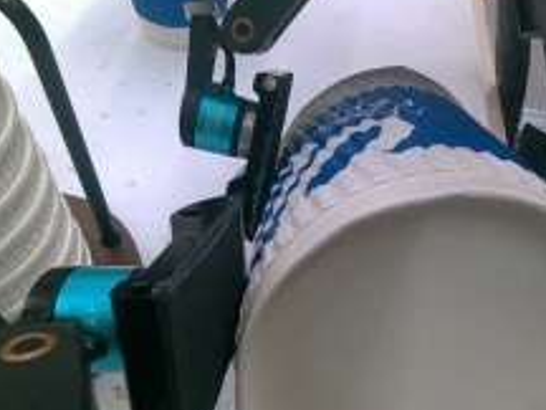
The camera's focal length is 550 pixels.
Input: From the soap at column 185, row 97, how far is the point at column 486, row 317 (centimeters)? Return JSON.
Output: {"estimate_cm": null}
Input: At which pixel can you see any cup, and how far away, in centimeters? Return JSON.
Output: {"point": [436, 304], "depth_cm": 7.1}
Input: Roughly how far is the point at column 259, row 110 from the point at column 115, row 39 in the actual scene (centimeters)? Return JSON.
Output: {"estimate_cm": 27.2}
